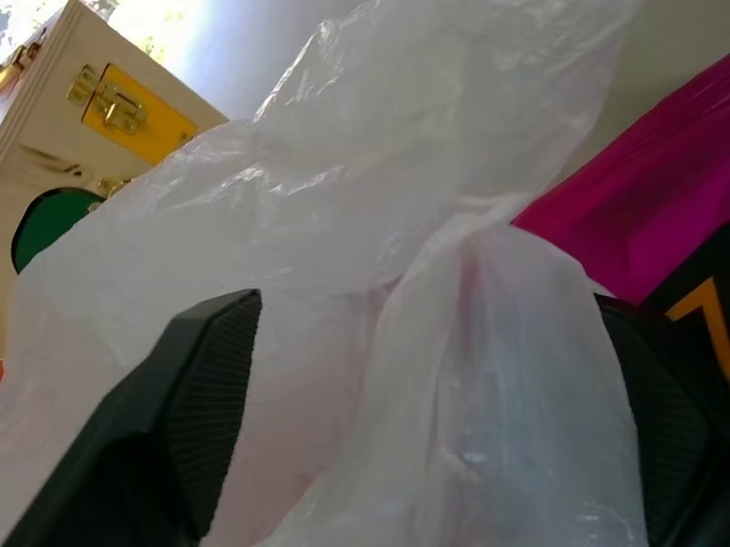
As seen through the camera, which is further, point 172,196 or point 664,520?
point 172,196

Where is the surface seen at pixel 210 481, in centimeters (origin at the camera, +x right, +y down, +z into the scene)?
(-2.6, 3.5, 7.5)

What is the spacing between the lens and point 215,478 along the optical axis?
0.078 m

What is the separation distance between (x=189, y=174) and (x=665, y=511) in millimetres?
158

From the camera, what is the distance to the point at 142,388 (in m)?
0.065

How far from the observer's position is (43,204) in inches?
10.33

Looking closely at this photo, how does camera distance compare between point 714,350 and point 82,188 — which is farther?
point 82,188

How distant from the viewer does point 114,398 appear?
6.6 centimetres

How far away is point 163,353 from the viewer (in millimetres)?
71

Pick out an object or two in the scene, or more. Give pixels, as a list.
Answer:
- plastic bag (378,204)

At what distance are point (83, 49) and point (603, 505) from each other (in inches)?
14.47

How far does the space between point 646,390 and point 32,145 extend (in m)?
0.332

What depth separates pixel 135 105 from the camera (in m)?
0.318

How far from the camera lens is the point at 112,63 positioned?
30.7cm

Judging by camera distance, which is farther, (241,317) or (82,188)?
(82,188)

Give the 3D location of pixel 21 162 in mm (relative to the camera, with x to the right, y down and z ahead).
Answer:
(-205, -68, 266)

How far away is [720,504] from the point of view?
0.204ft
